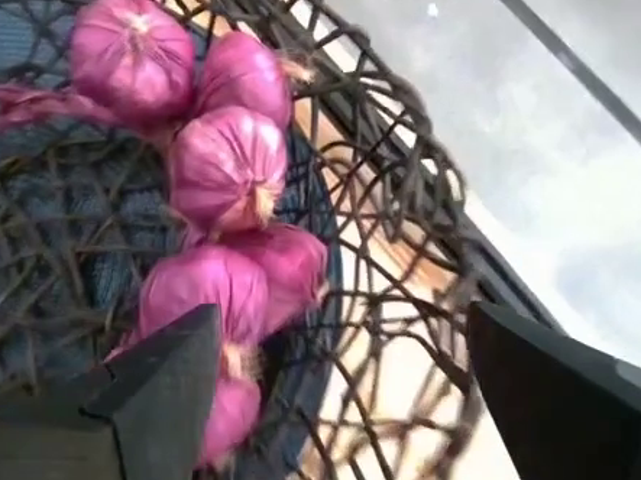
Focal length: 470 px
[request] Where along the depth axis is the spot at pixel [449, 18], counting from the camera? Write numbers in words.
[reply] one hundred fifty centimetres
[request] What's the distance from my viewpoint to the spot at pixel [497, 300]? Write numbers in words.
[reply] twenty-seven centimetres
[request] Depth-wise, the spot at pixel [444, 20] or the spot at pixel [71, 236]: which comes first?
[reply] the spot at pixel [71, 236]
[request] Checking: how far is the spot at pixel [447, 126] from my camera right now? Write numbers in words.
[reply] one hundred thirty-eight centimetres
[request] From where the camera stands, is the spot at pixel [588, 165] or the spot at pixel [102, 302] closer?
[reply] the spot at pixel [102, 302]
